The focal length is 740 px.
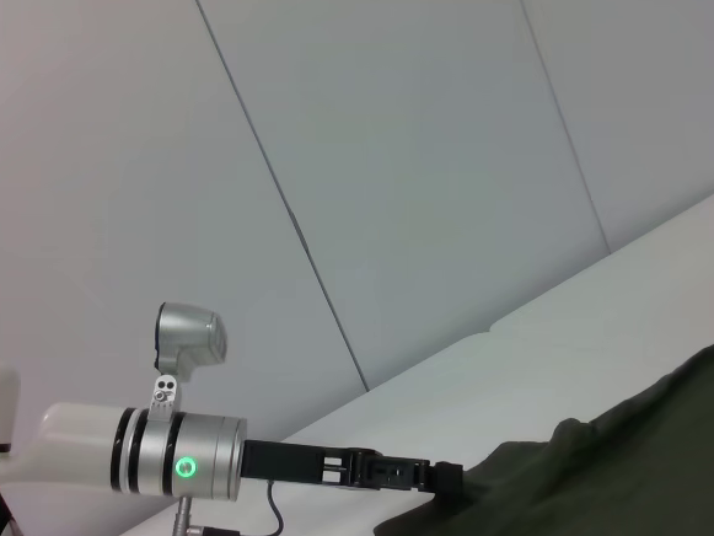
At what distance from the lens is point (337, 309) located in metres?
0.89

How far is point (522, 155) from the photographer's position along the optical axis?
0.96m

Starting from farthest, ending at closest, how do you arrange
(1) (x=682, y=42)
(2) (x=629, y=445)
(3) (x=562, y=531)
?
(1) (x=682, y=42)
(2) (x=629, y=445)
(3) (x=562, y=531)

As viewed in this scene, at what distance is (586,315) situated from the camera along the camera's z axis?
31.99 inches

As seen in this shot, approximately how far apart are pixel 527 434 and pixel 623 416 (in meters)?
0.09

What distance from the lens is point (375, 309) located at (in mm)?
903

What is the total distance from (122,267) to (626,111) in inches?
26.85

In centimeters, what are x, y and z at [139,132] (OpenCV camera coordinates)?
(-23.0, -14.4, 79.1)

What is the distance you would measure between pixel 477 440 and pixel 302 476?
0.18 meters

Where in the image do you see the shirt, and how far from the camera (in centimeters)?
[626, 480], 47.9 centimeters

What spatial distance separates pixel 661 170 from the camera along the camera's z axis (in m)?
1.04

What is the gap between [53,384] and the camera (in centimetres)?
78.5

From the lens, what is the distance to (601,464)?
1.716ft

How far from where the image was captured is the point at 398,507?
0.59m

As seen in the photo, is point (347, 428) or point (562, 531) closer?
point (562, 531)

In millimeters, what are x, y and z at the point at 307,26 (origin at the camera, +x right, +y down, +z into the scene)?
(-55, -273, 843)

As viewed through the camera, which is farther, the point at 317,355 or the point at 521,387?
the point at 317,355

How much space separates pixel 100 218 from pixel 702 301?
60.9 cm
